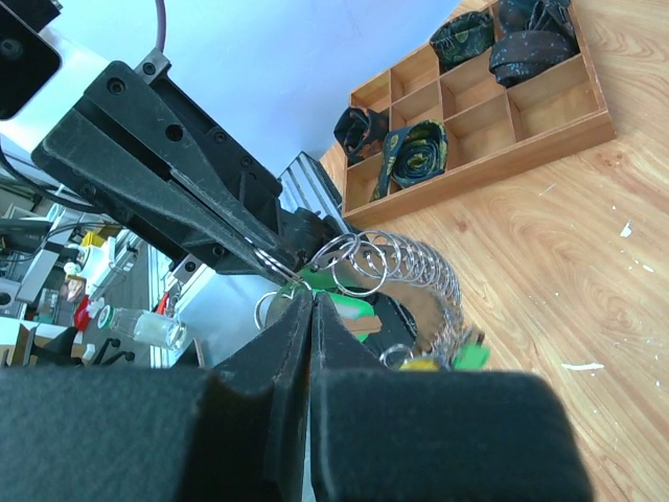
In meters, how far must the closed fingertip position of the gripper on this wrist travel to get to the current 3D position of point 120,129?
0.116

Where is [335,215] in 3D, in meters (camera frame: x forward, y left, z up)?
(0.690, -0.006, 0.055)

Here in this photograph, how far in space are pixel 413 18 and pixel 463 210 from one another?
42.6 centimetres

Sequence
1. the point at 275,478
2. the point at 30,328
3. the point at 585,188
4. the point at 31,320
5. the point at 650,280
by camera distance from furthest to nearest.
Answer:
the point at 31,320 > the point at 30,328 > the point at 585,188 > the point at 650,280 > the point at 275,478

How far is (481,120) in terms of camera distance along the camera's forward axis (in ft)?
1.744

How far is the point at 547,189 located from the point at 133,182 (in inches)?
17.23

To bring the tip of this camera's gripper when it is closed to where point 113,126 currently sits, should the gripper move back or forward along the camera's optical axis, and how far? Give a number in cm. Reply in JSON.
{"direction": "forward", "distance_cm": 2.9}

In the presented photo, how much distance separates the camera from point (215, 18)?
2.090 ft

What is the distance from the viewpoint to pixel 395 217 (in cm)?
59.4

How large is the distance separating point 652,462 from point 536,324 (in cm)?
13.8

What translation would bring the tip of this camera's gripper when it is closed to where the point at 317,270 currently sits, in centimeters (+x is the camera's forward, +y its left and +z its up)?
(1.6, -0.1, 1.1)

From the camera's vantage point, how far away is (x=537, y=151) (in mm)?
453

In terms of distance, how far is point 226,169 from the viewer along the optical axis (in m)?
0.209

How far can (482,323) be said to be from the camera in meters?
0.451

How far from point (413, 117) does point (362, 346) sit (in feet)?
1.964

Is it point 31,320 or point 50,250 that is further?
point 31,320

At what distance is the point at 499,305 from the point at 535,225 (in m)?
0.099

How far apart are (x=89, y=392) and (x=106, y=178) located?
0.165 meters

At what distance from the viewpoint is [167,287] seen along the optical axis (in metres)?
1.043

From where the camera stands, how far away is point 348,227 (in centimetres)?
64.9

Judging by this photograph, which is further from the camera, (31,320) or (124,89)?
(31,320)

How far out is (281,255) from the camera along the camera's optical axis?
0.515ft

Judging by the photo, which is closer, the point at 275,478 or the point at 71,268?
the point at 275,478

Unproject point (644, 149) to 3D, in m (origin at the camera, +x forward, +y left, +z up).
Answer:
(0.405, -0.315, 0.100)

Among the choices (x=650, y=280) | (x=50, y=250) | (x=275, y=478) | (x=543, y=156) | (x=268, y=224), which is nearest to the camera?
(x=275, y=478)

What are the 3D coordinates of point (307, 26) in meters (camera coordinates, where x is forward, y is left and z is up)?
(0.688, 0.040, 0.377)

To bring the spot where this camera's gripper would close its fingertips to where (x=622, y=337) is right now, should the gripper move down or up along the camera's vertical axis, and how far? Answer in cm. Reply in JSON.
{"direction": "down", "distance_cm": 6.0}
